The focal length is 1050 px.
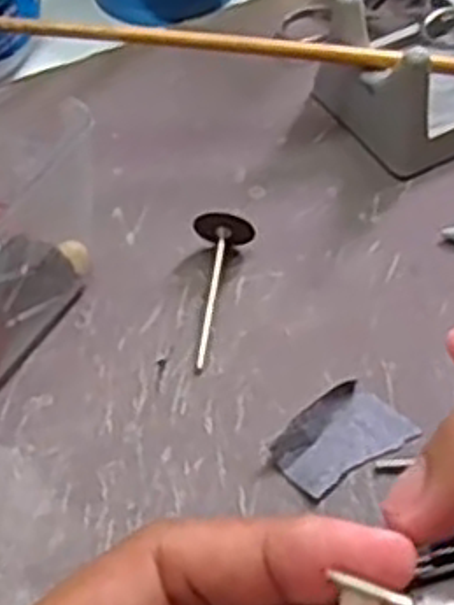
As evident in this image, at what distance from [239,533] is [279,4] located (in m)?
0.255

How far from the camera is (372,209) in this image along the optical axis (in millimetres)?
328

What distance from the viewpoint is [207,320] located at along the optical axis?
301 mm

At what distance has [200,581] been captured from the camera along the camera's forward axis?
193 millimetres

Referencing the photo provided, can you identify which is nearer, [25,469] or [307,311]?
[25,469]

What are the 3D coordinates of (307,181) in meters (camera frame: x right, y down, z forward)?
(0.026, -0.039, 0.337)

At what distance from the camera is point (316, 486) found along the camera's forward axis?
269 mm

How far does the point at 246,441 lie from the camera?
279 mm

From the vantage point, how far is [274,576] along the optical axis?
19.1 cm

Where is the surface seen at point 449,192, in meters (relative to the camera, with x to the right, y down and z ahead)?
(0.069, -0.035, 0.330)

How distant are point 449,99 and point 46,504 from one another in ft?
0.616

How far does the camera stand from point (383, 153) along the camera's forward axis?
13.16 inches

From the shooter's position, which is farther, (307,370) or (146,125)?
(146,125)

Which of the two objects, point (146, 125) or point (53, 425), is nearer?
point (53, 425)

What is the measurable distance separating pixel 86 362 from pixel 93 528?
49 mm

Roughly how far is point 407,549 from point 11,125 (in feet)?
0.718

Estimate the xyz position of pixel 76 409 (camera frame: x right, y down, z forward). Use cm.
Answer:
(-4.1, 2.8, 28.5)

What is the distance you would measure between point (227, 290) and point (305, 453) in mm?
57

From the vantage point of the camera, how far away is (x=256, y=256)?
0.317m

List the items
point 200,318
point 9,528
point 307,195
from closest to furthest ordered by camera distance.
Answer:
1. point 9,528
2. point 200,318
3. point 307,195

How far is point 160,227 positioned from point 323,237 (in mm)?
50

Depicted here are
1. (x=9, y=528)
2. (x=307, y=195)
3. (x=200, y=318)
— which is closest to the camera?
(x=9, y=528)

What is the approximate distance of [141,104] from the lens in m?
0.363
